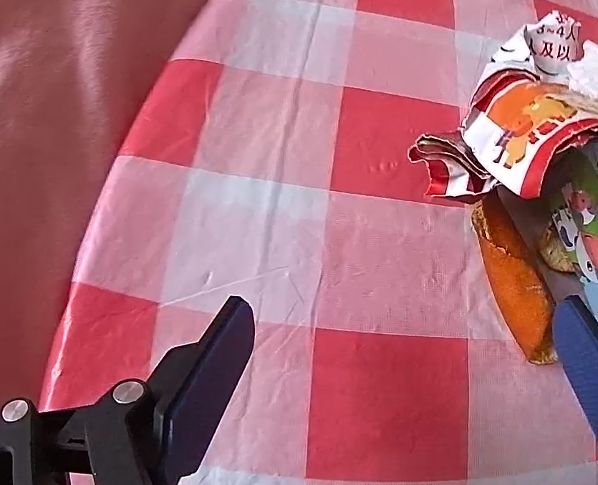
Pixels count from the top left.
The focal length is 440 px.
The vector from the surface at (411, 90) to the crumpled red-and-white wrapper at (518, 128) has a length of 7.4 cm.
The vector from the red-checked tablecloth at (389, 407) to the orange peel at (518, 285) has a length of 6.3 cm.
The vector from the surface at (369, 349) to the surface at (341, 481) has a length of 4.9 cm.
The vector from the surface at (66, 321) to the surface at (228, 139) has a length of 9.8 cm.
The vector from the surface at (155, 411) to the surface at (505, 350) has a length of 12.6 cm.
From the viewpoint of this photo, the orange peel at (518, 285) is 14.2 cm away.
